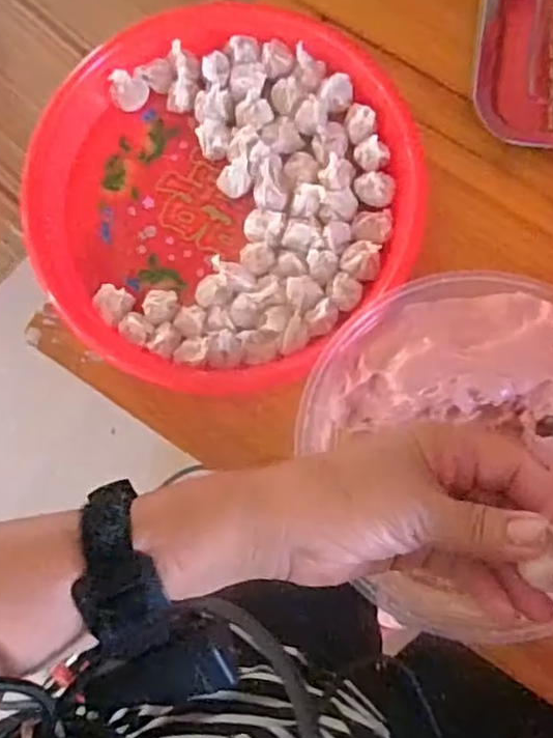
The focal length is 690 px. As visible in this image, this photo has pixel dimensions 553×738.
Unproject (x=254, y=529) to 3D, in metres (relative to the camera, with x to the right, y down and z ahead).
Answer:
(-0.010, 0.069, 0.295)

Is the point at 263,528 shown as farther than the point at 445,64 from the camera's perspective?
No

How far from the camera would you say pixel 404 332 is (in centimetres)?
46.7

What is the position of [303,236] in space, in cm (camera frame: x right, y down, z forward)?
(1.9, -9.4, 49.7)

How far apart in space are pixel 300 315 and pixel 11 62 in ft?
3.331

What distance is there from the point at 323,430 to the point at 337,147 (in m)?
0.207

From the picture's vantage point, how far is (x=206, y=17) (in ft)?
1.709

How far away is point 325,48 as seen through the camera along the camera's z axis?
0.518m

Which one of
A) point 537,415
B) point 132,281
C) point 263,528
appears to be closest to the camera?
point 263,528

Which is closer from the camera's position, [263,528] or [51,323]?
[263,528]

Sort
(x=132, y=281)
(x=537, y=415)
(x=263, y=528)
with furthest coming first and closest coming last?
(x=132, y=281)
(x=537, y=415)
(x=263, y=528)

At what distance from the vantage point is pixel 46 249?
502 millimetres

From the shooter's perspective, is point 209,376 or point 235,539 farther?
point 209,376

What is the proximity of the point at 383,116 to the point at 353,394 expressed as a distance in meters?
0.202

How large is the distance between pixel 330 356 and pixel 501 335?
4.52 inches

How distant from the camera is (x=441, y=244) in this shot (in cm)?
51.2

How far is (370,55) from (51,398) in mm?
816

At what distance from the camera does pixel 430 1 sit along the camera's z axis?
0.539 m

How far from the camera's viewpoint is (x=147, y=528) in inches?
11.65

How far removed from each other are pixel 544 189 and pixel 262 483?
0.349 meters

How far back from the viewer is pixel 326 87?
0.518m

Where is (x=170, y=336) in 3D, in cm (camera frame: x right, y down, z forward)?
(-7.6, -2.3, 49.6)

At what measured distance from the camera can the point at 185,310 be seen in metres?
0.492
